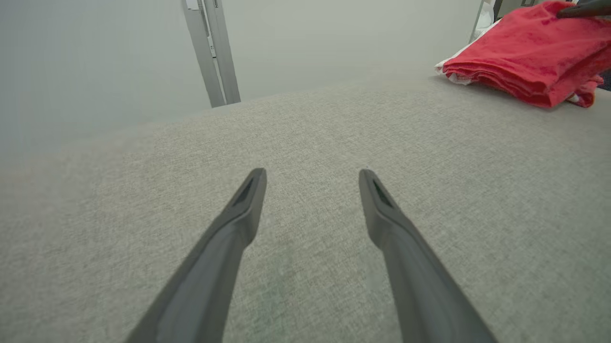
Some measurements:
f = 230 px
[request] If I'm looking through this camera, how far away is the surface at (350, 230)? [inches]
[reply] 5 inches
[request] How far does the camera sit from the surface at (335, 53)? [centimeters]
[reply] 69 centimeters
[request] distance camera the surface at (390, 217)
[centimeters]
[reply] 8 centimeters
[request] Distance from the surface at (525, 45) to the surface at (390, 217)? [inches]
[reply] 15 inches
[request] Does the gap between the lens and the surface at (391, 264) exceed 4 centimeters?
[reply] yes
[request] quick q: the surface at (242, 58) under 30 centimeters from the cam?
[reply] no
